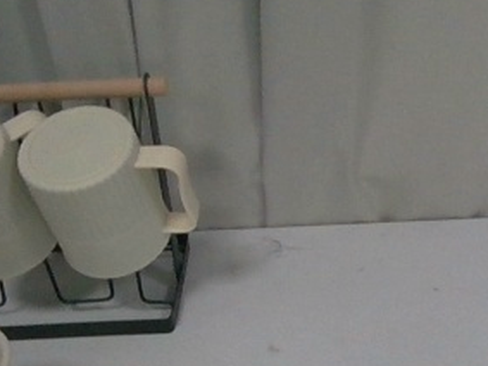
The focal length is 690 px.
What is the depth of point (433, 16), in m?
0.535
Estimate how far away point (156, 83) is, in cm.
48.5
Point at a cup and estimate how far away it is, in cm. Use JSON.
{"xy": [87, 170], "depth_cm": 42.8}
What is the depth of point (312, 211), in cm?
65.0
